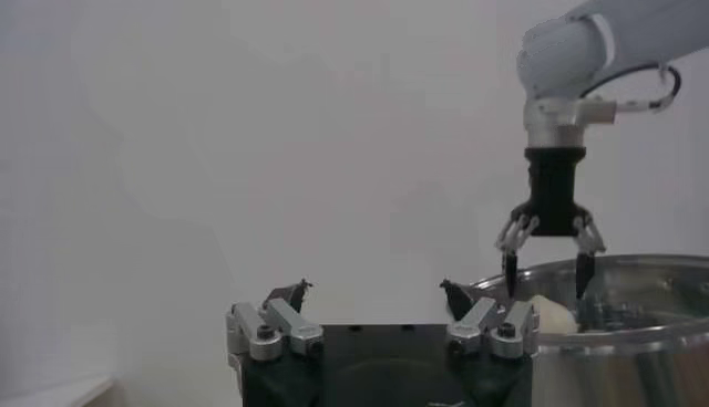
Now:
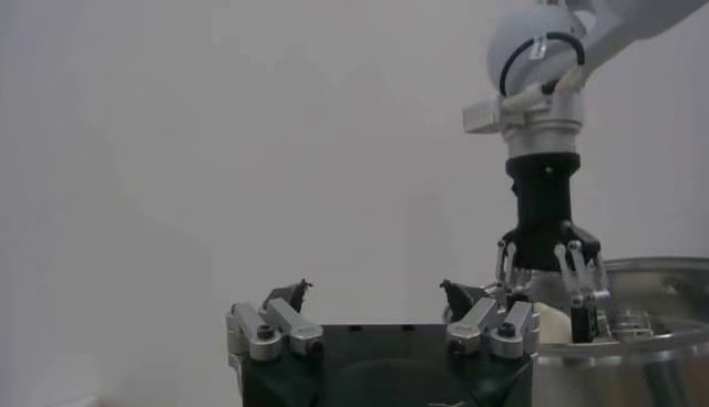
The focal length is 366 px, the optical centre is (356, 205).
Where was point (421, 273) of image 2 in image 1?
[423, 265]
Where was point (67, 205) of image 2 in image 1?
[78, 193]
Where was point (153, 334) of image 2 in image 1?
[161, 320]
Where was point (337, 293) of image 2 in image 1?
[341, 283]
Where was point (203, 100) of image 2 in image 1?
[212, 91]
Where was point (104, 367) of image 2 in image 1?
[114, 351]
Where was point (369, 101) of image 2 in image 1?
[376, 95]
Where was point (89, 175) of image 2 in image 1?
[99, 164]
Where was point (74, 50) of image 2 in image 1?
[86, 40]
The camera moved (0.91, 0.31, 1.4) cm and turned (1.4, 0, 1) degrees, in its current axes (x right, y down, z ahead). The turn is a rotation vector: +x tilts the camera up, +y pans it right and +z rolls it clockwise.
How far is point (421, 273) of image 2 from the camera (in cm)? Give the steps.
Match in image 1: (423, 265)
Lens distortion: small
Without the rotation = (423, 265) rotated by (-1.4, 0, -1) degrees = (424, 273)
Shift in x = 424 - 421 = 3 px, too small to triangulate
Estimated depth: about 67.4 cm
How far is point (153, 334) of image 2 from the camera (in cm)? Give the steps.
Match in image 1: (161, 320)
Lens distortion: small
Without the rotation = (161, 320) rotated by (-1.4, 0, -1) degrees = (162, 333)
Shift in x = 162 - 153 = 9 px, too small to triangulate
Estimated depth: about 65.5 cm
